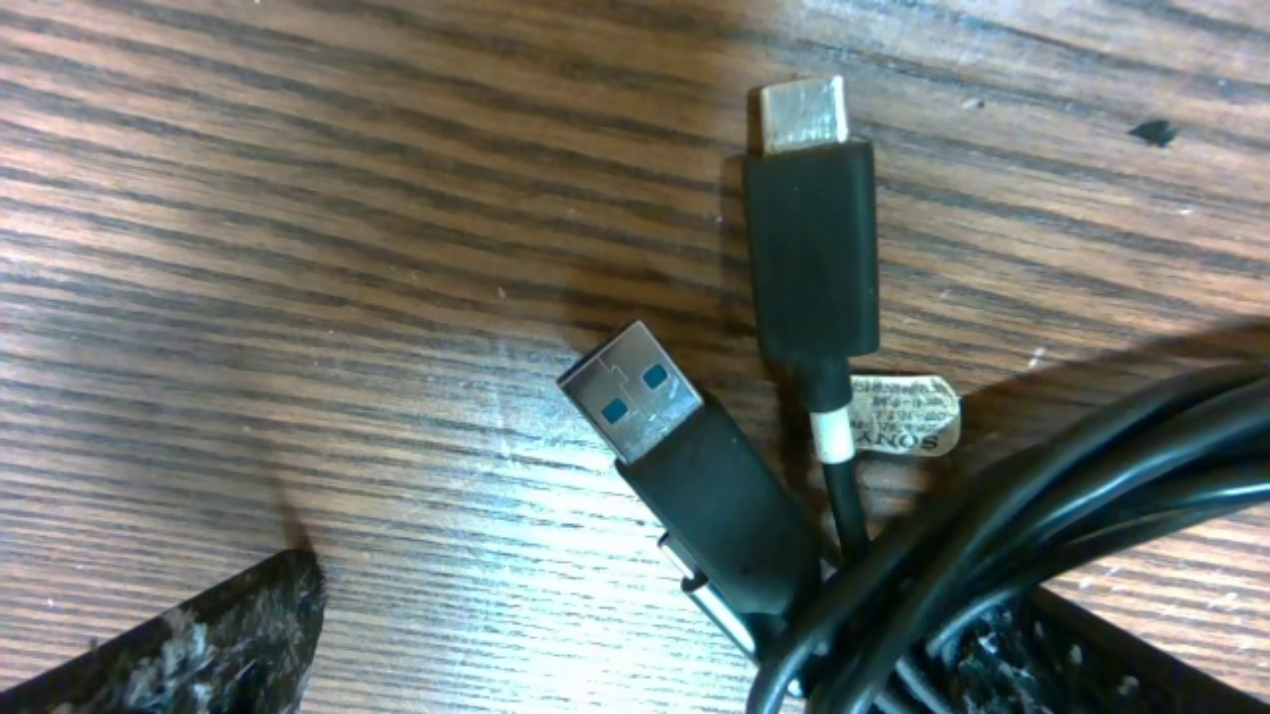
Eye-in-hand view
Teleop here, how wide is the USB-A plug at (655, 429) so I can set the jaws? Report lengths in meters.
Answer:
0.014 meters
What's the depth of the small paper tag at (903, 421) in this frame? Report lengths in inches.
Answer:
Approximately 3.2 inches.
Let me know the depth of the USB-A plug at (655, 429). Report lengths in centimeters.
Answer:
7.5 centimeters.
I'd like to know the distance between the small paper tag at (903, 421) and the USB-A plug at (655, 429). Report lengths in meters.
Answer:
They're about 0.032 meters apart.
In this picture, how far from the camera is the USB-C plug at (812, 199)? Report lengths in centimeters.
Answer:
The USB-C plug at (812, 199) sits about 6.6 centimeters away.
